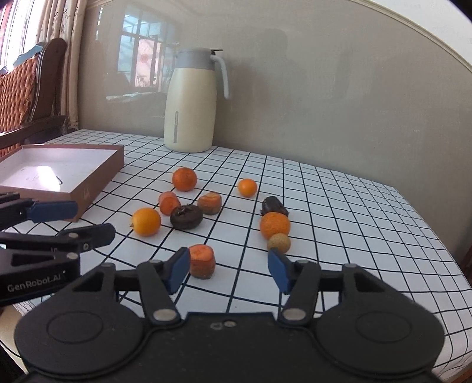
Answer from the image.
How much jaw opening does the brown fruit at (x=209, y=202) require (centimetres)? No need to be exact. Spell it out. Three centimetres.
For a two-finger grasp, how wide is the dark fruit at (x=187, y=217) (centimetres)? No need to be exact. Spell it out. Four centimetres.
Which is nearer in depth, the brown fruit at (x=209, y=202) or the orange at (x=274, y=222)? The orange.
